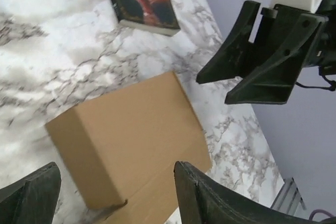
| the paper box at column 134, row 151 fingertip range | 0.096 m |
